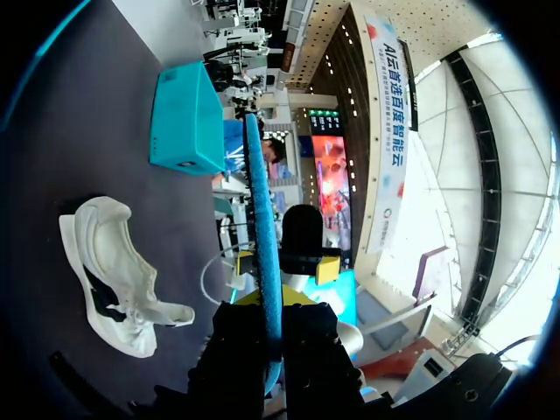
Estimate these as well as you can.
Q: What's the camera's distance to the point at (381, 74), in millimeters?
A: The point at (381, 74) sits about 4277 millimeters away.
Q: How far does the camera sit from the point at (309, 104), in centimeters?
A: I'd say 670.2 centimeters.
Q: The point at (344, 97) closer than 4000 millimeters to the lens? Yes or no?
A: No.
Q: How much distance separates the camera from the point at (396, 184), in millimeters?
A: I'd say 5583 millimeters.
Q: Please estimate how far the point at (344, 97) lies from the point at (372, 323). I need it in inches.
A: approx 303.0 inches
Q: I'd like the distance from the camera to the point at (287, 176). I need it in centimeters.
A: Maybe 683.4 centimeters.
